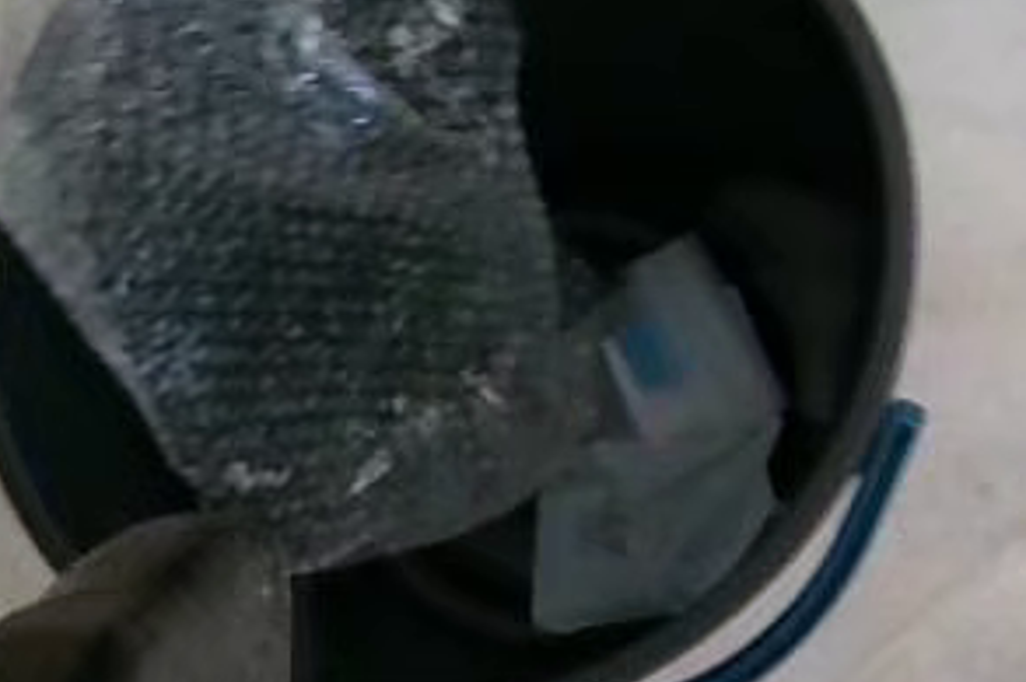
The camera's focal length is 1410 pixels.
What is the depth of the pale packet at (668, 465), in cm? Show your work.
Actual size ≈ 15.9 cm
Opposite edges: (613, 622), (732, 289)
Size in the image = √((732 - 613)² + (622 - 289)²) = 354 px
Depth = focal length × actual size / size in the image = 1410 × 15.9 / 354 = 63.3 cm
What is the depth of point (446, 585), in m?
0.64
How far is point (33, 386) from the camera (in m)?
0.44
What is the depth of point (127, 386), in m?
0.46
